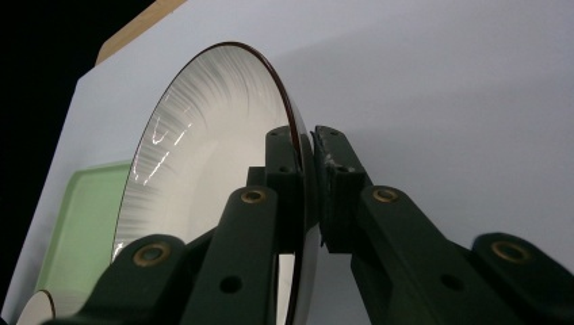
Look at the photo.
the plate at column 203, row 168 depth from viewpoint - 19 cm
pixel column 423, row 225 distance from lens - 6 cm
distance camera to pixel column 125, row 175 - 36 cm
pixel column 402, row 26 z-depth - 18 cm
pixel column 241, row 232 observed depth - 6 cm
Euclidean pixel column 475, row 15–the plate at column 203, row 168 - 18 cm
